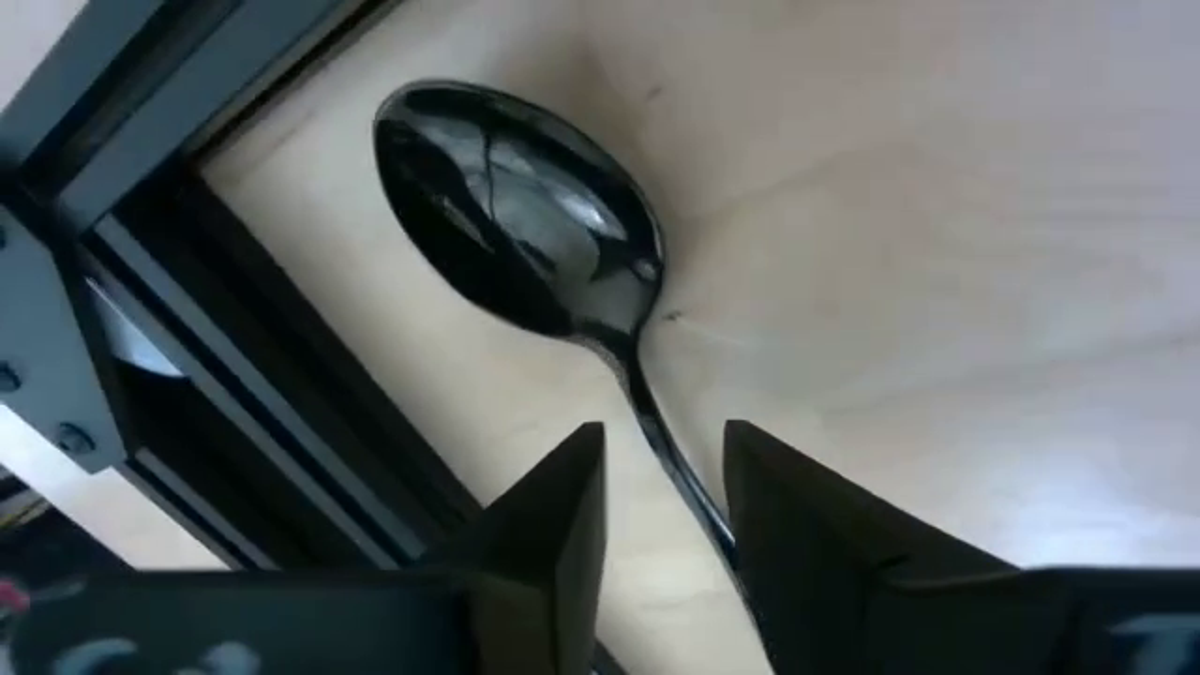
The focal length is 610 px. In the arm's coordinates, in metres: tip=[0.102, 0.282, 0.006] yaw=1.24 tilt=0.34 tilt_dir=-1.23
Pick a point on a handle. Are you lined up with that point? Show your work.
Handle: at (660, 441)
Where the gripper would land: (676, 398)
Error right in the picture ~ -0.002 m
Error up in the picture ~ -0.009 m
Picture right, in the arm's axes = (cos(yaw), sin(yaw)) = (cos(1.24), sin(1.24)) = (0.325, 0.946)
Picture up, in the arm's axes = (-sin(yaw), cos(yaw)) = (-0.946, 0.325)
Move = error right * picture right + error up * picture up = -0.002 * (0.325, 0.946) + (-0.009) * (-0.946, 0.325) = (0.008, -0.005) m
New position = tip + move = (0.102, 0.282) + (0.008, -0.005) = (0.110, 0.277) m
Distance to move = sqrt(0.008**2 + (-0.005)**2) = 0.009 m
Lined up (within 0.02 m)? 0.009 < 0.02, so yes
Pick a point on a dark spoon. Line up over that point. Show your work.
Dark spoon: at (516, 207)
Where the gripper would land: (676, 398)
Error right in the picture ~ -0.024 m
Error up in the picture ~ 0.042 m
Picture right, in the arm's axes = (cos(yaw), sin(yaw)) = (cos(1.24), sin(1.24)) = (0.325, 0.946)
Picture up, in the arm's axes = (-sin(yaw), cos(yaw)) = (-0.946, 0.325)
Move = error right * picture right + error up * picture up = -0.024 * (0.325, 0.946) + 0.042 * (-0.946, 0.325) = (-0.048, -0.009) m
New position = tip + move = (0.102, 0.282) + (-0.048, -0.009) = (0.054, 0.273) m
Distance to move = sqrt((-0.048)**2 + (-0.009)**2) = 0.049 m
Lined up before moving (within 0.02 m)? 0.049 >= 0.02, so no
